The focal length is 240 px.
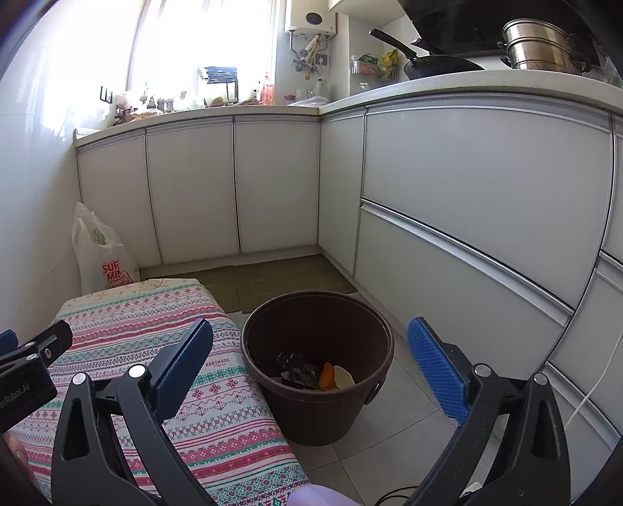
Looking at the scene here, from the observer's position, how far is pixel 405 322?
2.217 feet

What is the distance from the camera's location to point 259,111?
908mm

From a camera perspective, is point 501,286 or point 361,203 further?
point 361,203

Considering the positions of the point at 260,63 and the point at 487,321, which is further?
the point at 260,63

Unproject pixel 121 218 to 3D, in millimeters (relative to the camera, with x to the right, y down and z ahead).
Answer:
(-890, -166, 859)

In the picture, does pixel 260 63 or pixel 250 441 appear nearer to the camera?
pixel 250 441

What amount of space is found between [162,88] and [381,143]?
60.10 inches

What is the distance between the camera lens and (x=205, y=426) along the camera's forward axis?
241 millimetres

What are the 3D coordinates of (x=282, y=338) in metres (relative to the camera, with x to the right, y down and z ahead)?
(-0.064, 0.187, 0.506)

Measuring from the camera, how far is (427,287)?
574 millimetres

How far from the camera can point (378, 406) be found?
1.726ft

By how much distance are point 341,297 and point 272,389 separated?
253mm

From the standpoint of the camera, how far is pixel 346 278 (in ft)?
3.718

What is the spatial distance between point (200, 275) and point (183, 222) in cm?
28.4

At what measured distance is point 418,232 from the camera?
586 millimetres

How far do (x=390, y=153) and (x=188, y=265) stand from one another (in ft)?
3.383

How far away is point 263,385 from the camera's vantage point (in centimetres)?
30.5
